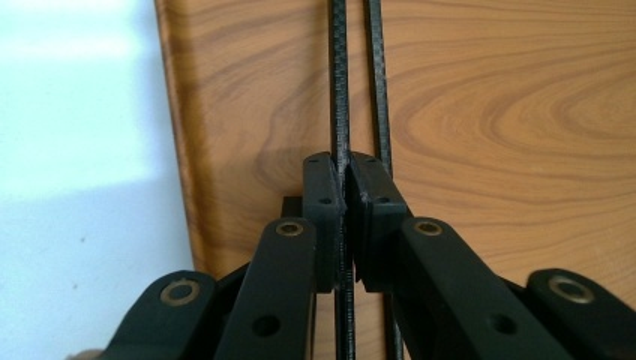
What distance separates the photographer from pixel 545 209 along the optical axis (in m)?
0.153

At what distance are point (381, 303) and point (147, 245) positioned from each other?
0.081m

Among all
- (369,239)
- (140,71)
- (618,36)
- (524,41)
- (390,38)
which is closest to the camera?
(369,239)

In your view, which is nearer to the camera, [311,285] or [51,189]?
[311,285]

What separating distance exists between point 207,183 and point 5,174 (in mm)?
54

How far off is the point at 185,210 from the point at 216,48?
5.6cm

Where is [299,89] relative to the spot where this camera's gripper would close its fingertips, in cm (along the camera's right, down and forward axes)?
(-1.7, -3.5, 0.8)

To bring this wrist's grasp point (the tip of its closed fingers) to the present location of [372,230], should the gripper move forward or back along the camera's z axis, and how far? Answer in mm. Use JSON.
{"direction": "back", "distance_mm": 34}

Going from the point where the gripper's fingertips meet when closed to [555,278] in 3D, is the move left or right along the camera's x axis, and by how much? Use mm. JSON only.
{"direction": "right", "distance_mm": 34}

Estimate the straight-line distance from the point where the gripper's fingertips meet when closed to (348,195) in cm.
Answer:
1.8

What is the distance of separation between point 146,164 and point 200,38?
0.046 metres

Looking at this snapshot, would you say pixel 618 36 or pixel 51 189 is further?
pixel 618 36

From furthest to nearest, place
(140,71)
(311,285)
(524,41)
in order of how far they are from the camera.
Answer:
(524,41) > (140,71) > (311,285)

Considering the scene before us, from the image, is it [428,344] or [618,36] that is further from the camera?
[618,36]

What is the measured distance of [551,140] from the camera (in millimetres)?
159

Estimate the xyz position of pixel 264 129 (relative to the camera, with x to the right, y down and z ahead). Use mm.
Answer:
(-19, -18, 114)

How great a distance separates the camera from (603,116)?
6.86 inches

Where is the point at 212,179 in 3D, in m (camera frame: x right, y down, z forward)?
(-0.034, 0.000, 0.106)

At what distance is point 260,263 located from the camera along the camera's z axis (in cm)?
6.3

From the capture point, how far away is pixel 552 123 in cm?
16.1

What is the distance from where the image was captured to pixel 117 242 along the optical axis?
97mm

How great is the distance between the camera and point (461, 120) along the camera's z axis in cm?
14.2

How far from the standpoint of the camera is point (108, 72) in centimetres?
10.1

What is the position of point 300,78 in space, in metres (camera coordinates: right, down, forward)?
(-0.006, -0.037, 0.120)

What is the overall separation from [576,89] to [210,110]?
183mm

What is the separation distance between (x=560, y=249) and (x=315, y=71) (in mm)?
142

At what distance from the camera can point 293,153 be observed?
0.381ft
